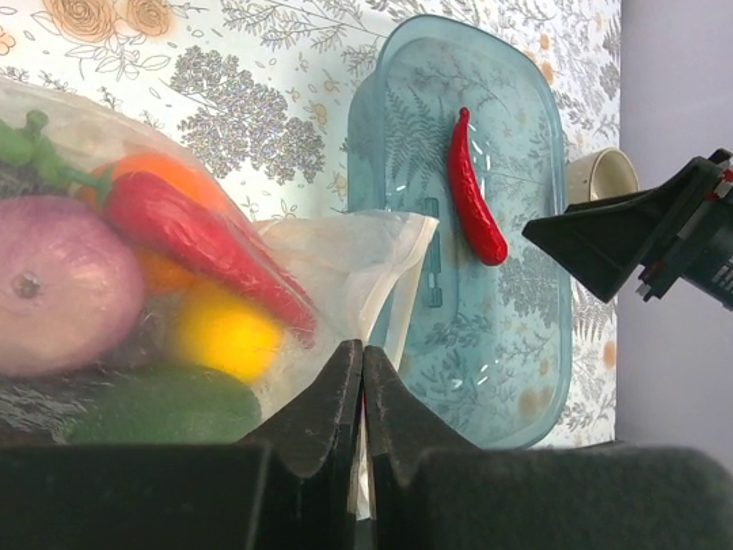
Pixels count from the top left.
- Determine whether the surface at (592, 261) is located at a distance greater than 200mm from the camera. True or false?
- True.
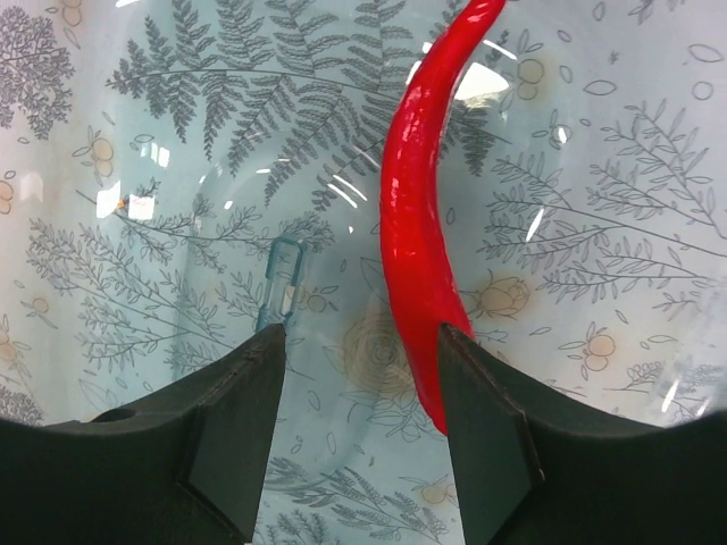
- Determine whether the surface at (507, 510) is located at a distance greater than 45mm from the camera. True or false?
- True.
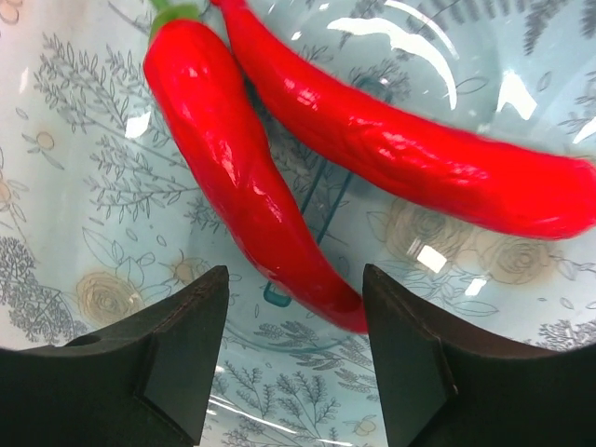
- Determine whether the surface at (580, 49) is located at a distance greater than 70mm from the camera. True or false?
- True.
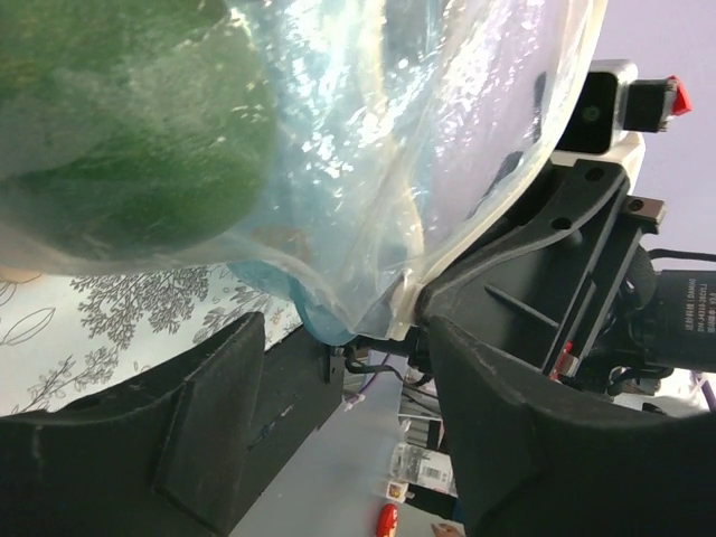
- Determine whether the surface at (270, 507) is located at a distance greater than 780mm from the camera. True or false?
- False.
